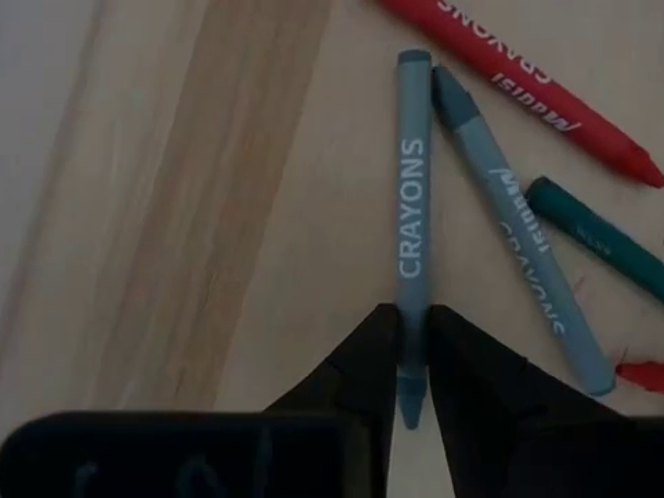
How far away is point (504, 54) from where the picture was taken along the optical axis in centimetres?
9.6

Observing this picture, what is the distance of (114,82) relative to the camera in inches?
4.06

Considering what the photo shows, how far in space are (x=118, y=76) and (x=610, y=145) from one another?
0.368 ft

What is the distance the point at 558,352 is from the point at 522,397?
0.06 metres

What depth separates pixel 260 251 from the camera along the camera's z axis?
105mm

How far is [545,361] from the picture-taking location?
10.6 cm

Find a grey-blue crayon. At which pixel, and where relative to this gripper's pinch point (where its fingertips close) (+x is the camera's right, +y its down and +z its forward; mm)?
(411, 227), offset (-3, -25, -8)

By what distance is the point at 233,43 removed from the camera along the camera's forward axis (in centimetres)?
10.2

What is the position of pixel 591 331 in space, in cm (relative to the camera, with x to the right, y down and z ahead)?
(6.4, 2.0, 10.4)

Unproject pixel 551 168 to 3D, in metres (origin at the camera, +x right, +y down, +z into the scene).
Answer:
(0.052, -0.019, 0.102)

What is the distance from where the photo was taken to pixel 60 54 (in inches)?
4.06

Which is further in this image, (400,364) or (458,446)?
(400,364)

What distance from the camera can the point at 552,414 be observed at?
0.182ft

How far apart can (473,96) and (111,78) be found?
81 mm

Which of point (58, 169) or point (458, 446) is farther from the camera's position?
point (58, 169)

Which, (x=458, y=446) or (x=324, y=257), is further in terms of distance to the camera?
(x=324, y=257)

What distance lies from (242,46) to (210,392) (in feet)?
0.26

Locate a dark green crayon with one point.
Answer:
[652, 277]

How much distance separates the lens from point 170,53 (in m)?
0.10
